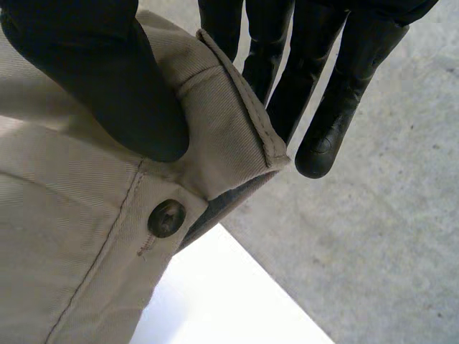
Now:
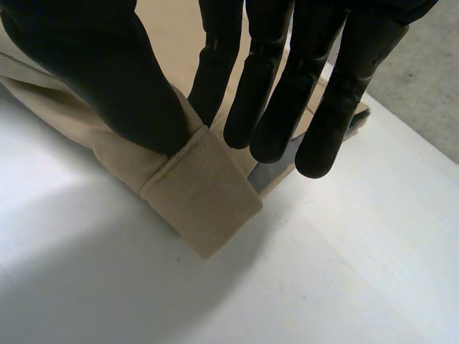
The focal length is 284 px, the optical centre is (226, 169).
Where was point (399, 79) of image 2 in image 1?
[238, 209]
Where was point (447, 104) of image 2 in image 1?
[271, 235]
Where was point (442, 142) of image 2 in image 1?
[270, 267]
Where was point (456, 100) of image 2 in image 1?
[277, 233]
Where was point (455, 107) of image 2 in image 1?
[277, 238]
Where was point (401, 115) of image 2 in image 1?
[240, 239]
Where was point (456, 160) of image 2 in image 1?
[280, 282]
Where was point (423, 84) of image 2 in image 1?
[255, 215]
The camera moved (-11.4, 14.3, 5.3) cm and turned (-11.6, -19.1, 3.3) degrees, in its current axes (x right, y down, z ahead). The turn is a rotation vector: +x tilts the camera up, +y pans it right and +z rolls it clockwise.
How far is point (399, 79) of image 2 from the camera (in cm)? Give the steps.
Same point in image 1: (238, 209)
Lens distortion: small
Without the rotation = (238, 209) rotated by (11.6, 19.1, -3.3) degrees = (339, 148)
Disparity in y = 148 − 79 = 69 px
Pixels from centre = 148 − 169 = -21 px
Depth = (focal length × move down − pixels from centre × move ahead) ÷ disparity = (284 × 14.3 − (-21) × 5.3) ÷ 69 = (4061.2 − (-111.3)) ÷ 69 = 4172.5 ÷ 69 = 60.5 cm
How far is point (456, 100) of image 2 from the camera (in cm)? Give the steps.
Same point in image 1: (277, 233)
Lens distortion: small
Without the rotation = (277, 233) rotated by (11.6, 19.1, -3.3) degrees = (385, 172)
Disparity in y = 172 − 100 = 72 px
Pixels from centre = 172 − 169 = 3 px
Depth = (focal length × move down − pixels from centre × move ahead) ÷ disparity = (284 × 14.3 − 3 × 5.3) ÷ 72 = (4061.2 − 15.9) ÷ 72 = 4045.3 ÷ 72 = 56.2 cm
